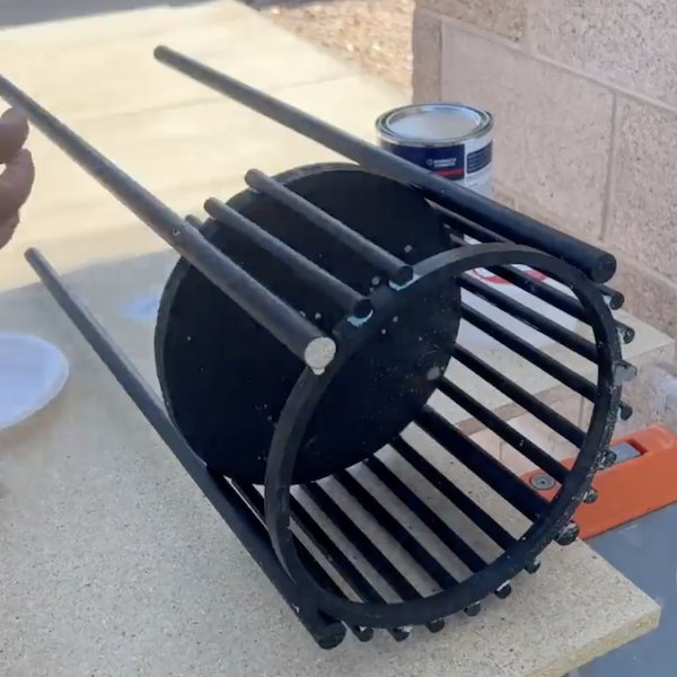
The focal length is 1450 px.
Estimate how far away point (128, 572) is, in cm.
118.8
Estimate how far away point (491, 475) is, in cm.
119.1
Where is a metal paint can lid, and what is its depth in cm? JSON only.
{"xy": [433, 124], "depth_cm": 150.8}
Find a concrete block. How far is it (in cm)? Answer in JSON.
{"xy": [537, 126], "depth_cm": 168.8}
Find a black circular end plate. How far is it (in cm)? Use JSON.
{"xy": [262, 371], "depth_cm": 116.9}
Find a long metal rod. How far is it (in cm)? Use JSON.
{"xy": [402, 172], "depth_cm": 119.4}
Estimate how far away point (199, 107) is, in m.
2.08
